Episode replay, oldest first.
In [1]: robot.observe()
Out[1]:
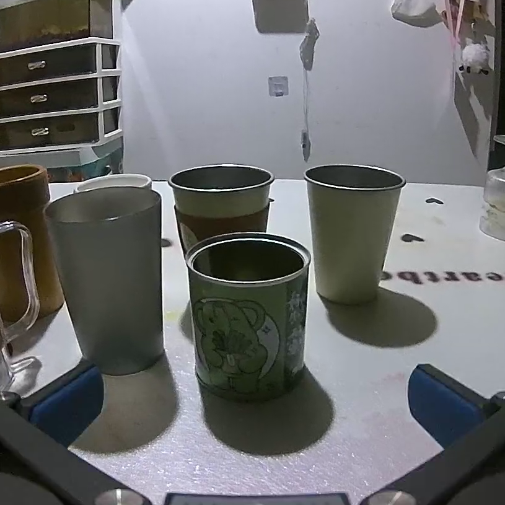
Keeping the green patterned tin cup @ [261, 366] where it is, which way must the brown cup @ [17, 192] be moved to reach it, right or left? right
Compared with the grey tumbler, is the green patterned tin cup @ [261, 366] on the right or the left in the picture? right
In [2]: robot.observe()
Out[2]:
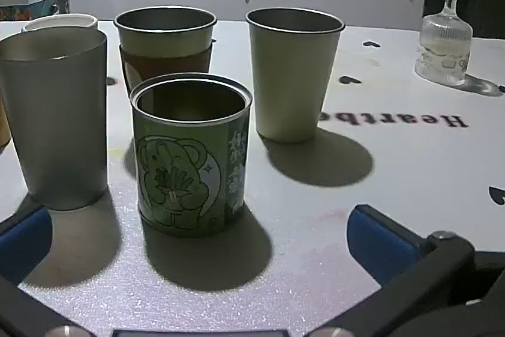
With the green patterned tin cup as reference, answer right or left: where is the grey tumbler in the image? left
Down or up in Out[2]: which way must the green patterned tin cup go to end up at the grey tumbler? up
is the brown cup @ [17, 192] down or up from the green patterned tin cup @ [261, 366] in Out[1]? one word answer up
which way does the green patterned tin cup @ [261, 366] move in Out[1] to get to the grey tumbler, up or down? up
